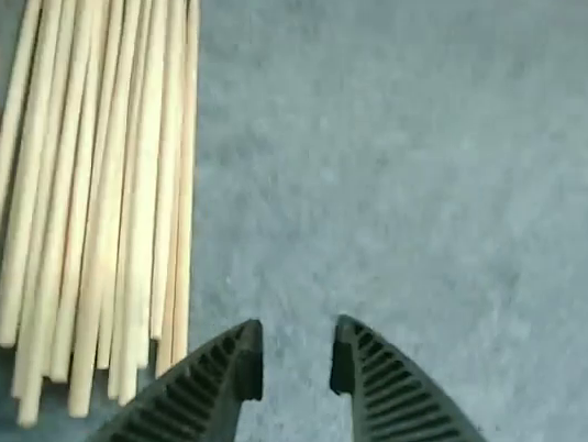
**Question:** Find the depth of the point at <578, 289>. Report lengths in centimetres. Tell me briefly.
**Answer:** The point at <578, 289> sits 28.2 cm from the camera.

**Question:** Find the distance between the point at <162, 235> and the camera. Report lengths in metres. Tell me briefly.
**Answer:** The camera sees the point at <162, 235> at a depth of 0.204 m.

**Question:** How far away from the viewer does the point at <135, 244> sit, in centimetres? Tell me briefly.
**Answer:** The point at <135, 244> has a depth from the camera of 19.8 cm.

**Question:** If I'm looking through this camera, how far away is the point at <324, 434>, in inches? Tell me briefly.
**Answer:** The point at <324, 434> lies at roughly 7.9 in from the camera.

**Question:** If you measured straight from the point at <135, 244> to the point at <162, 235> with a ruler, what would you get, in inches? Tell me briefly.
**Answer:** As the crow flies, the point at <135, 244> to the point at <162, 235> is 0.4 in.

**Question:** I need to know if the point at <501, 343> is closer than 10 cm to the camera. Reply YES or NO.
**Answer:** NO.

